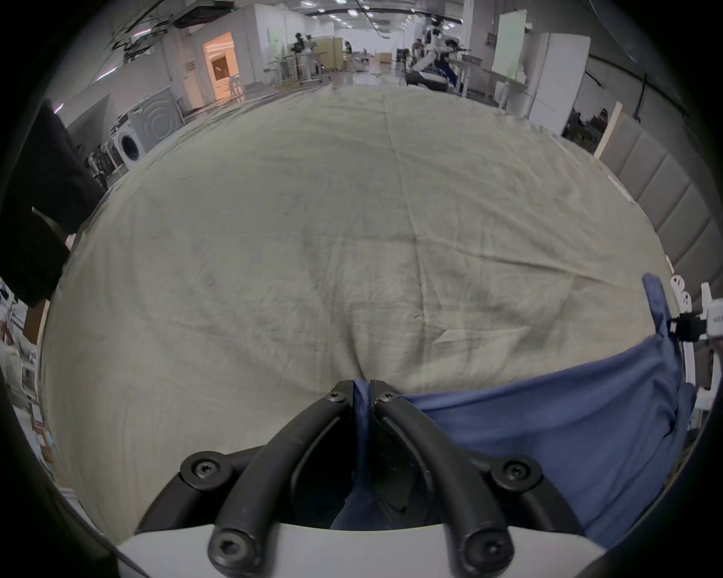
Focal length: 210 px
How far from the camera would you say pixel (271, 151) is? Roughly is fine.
About 8 inches from the camera.
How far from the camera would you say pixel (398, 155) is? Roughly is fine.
About 8 inches from the camera.
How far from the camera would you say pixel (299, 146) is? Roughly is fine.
About 8 inches from the camera.
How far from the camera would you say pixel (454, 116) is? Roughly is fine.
About 12 inches from the camera.
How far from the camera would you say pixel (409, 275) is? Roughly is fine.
About 5 inches from the camera.
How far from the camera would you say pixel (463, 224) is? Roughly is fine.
About 6 inches from the camera.
